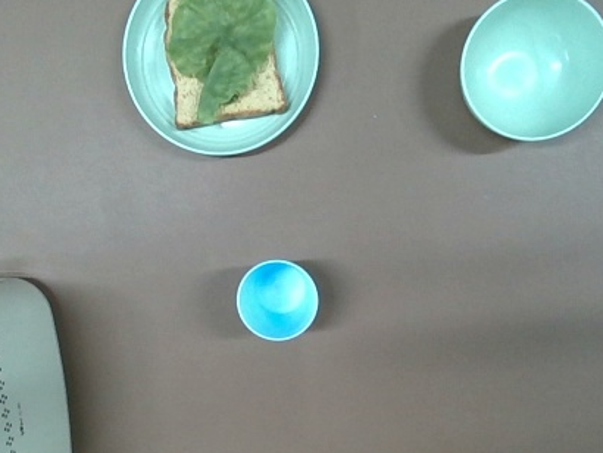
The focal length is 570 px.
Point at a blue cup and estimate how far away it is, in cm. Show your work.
Position in the image: (278, 299)
Edges: (237, 300), (318, 300)
Span in the image = 318 − 237 = 81 px
Real span ≈ 8.2 cm
Distance = focal length × real span / span in the image = 570 × 8.2 / 81 = 57.7 cm
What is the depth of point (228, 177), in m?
0.612
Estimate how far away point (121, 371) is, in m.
0.651
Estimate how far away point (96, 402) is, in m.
0.658
